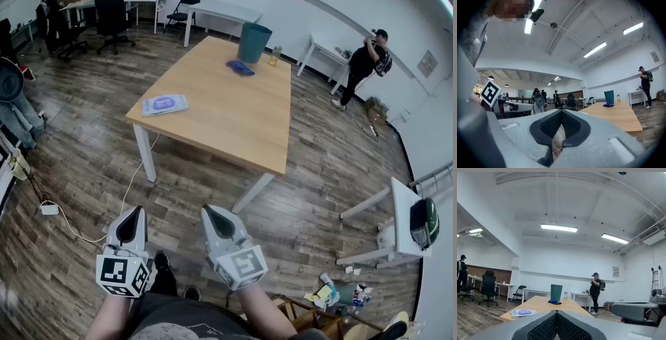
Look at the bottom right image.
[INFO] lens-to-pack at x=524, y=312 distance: 48 cm
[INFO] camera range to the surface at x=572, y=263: 381 cm
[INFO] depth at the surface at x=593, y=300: 271 cm
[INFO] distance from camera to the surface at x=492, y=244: 377 cm
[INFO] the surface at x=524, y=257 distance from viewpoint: 370 cm
